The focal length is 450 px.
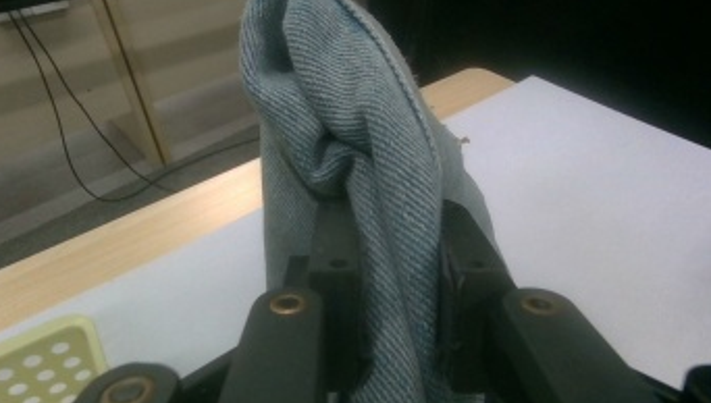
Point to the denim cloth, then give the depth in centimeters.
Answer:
(362, 152), 9.7 centimeters

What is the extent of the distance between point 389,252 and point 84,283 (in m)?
0.41

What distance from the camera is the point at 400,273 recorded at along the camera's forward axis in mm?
88

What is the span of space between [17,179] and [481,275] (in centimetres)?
184.7

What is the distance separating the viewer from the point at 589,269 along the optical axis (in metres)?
0.40

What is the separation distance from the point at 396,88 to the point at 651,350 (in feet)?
1.15

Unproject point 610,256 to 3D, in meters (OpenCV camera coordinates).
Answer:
(0.227, 0.049, 0.405)

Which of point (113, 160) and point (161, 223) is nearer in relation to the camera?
point (161, 223)

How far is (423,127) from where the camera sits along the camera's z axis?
94mm

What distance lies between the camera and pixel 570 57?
107.0 cm

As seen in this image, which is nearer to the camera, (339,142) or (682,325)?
(339,142)

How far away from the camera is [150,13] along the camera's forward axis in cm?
131.4

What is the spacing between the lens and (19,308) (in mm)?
386

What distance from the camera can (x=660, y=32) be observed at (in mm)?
877

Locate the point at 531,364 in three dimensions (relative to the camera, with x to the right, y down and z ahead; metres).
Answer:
(0.024, 0.022, 0.061)

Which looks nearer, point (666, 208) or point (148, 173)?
point (666, 208)

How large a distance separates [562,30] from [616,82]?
0.626 ft

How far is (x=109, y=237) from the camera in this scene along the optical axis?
44.8cm
